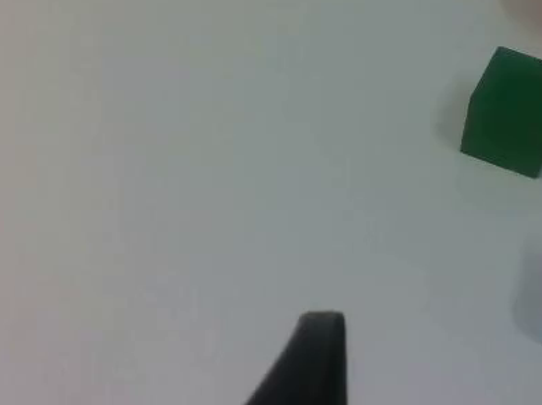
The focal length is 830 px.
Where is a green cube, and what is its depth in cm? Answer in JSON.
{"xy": [520, 96], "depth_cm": 47.3}
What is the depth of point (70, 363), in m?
0.41
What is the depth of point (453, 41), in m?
0.57
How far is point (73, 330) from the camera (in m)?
0.42
